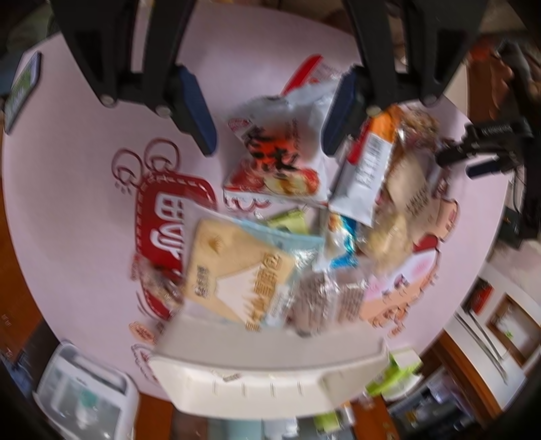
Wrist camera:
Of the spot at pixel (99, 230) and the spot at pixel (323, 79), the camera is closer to the spot at pixel (323, 79).
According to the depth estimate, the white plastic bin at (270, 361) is 178 millimetres from the camera.
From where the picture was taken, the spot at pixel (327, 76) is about 164 millimetres away.
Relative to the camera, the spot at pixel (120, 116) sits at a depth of 156 millimetres.
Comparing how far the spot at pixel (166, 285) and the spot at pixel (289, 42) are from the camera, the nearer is the spot at pixel (289, 42).
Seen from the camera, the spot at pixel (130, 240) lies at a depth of 196 millimetres.
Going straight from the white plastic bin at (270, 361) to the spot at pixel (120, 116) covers 302 millimetres.
